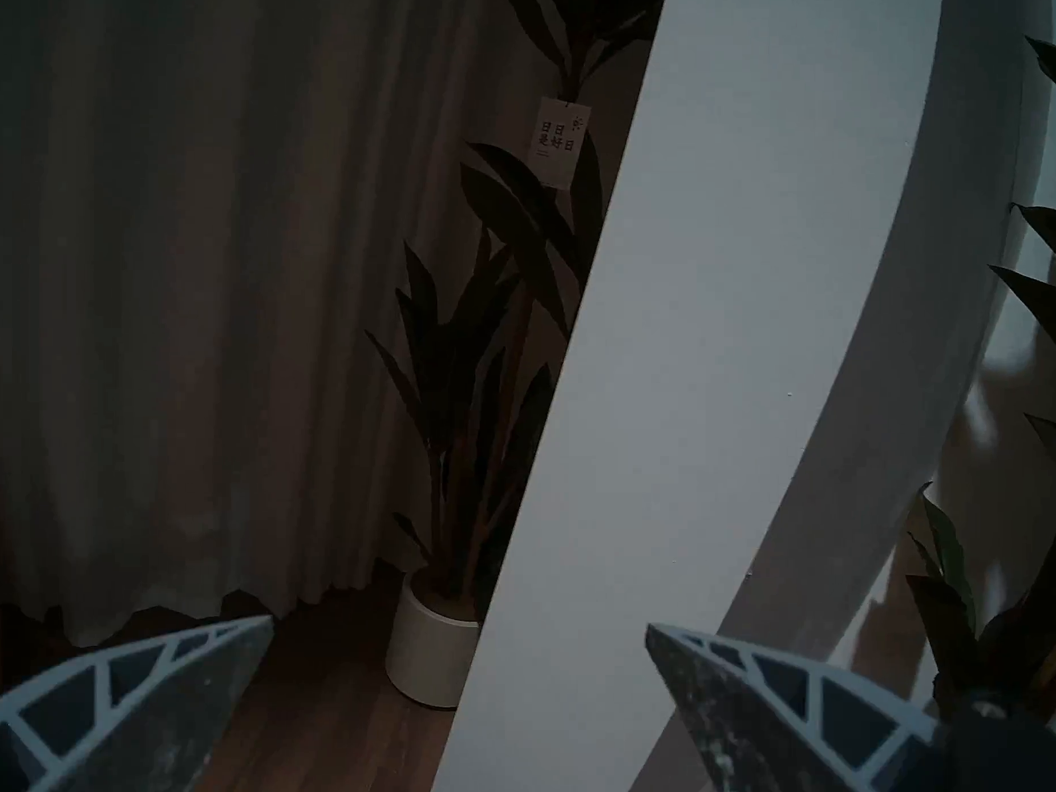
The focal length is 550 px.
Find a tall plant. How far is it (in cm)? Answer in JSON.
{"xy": [537, 240], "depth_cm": 80.1}
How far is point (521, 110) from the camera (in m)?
1.067
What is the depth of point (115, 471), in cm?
92.6
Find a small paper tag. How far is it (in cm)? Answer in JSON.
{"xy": [558, 138], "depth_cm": 80.7}
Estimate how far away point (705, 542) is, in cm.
37.5
